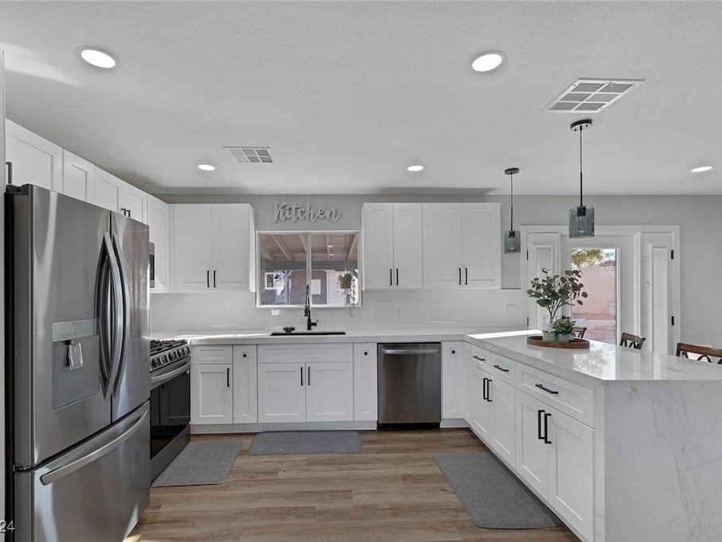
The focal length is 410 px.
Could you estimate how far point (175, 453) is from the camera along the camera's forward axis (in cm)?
336

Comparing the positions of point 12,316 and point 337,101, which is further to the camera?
point 337,101

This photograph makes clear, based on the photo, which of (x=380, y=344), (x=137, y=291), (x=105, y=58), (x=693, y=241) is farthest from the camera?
(x=693, y=241)

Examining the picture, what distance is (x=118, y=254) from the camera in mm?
2078

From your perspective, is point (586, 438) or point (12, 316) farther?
point (586, 438)

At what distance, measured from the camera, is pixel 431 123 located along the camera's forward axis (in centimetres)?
267

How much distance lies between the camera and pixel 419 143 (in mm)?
3060

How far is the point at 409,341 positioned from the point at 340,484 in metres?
1.52

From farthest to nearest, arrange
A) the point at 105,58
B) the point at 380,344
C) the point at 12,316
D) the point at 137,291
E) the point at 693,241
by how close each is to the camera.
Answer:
the point at 693,241
the point at 380,344
the point at 137,291
the point at 105,58
the point at 12,316

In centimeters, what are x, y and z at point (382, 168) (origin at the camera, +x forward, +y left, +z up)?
(371, -19, 92)

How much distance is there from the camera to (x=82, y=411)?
181cm

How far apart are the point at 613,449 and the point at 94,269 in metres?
2.54

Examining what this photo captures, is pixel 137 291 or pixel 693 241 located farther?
pixel 693 241

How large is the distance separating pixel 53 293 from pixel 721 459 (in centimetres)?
301

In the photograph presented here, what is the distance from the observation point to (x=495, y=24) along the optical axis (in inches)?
65.4

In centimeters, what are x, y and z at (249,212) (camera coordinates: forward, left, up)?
(433, 119, 62)

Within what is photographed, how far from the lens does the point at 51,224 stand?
64.6 inches

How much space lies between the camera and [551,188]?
4.55m

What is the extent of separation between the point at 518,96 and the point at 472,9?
0.85 meters

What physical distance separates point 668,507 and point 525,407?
875 millimetres

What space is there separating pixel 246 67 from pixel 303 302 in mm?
3037

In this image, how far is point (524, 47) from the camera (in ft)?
5.98

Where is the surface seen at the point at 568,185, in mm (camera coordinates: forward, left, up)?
(4404, -2188, 903)
